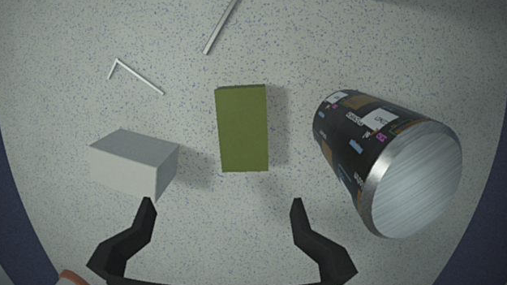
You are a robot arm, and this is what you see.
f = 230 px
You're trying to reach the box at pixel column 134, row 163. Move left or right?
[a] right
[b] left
b
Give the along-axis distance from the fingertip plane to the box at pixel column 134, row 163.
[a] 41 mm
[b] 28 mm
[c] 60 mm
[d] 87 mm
a
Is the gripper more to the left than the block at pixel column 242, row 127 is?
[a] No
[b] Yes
b
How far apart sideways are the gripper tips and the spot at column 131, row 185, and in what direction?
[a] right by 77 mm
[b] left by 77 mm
b
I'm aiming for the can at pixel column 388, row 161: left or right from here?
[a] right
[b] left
a
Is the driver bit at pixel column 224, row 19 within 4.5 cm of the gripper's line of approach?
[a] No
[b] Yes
a
